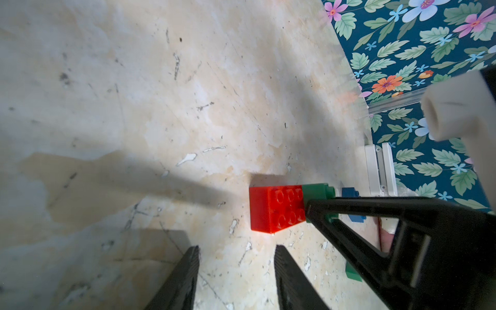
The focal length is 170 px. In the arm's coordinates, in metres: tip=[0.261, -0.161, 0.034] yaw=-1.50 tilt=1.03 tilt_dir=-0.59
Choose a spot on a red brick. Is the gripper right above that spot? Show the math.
Red brick: at (277, 209)
Going straight down, the gripper lands at: (213, 247)
Error right in the image ≈ 0.039 m
Error up in the image ≈ 0.021 m
Image right, in the arm's axes = (cos(yaw), sin(yaw)) = (cos(-1.50), sin(-1.50)) = (0.071, -0.997)
Image up, in the arm's axes = (-sin(yaw), cos(yaw)) = (0.997, 0.071)
Move = error right · image right + error up · image up = 0.039 · (0.071, -0.997) + 0.021 · (0.997, 0.071) = (0.024, -0.037) m
Goal = tip + move = (0.261, -0.161) + (0.024, -0.037) = (0.285, -0.198) m
Length of the move = √(0.024² + (-0.037)²) = 0.044 m
Lined up (within 0.02 m)? 0.044 ≥ 0.02, so no
